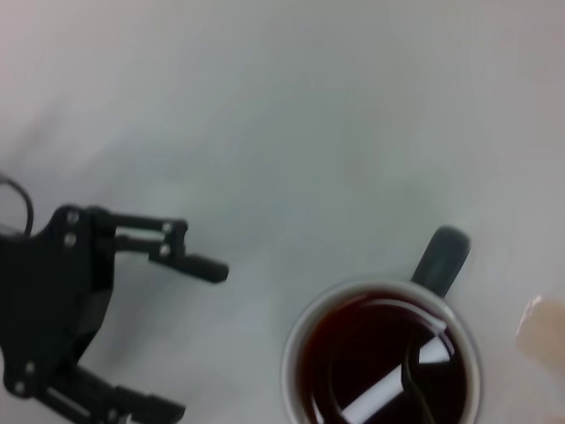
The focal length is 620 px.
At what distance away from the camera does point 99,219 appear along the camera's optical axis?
26.3 centimetres

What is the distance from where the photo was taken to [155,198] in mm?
380

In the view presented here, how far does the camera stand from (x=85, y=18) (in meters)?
0.42

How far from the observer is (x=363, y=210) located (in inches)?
13.90

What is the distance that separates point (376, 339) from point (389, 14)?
19.7 centimetres

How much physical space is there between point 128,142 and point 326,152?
12.4cm

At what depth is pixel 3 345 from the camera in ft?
0.88

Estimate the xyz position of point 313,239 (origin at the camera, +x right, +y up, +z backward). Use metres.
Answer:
(0.017, -0.016, -0.354)

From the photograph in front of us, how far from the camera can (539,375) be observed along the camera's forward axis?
0.31 m

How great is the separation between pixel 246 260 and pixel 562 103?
0.650 feet

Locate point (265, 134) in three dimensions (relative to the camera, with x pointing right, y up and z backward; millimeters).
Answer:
(-10, 46, -377)

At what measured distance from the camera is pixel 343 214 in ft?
1.16

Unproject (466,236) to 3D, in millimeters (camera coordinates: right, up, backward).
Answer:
(99, -13, -335)

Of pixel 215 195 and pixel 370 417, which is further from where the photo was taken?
pixel 215 195

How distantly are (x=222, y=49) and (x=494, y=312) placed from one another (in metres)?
0.23

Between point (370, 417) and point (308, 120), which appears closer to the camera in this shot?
point (370, 417)

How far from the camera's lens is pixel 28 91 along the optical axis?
417 millimetres

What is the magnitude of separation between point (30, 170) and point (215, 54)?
0.448 ft

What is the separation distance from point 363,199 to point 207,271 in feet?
0.41

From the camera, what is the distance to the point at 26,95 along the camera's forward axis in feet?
1.36
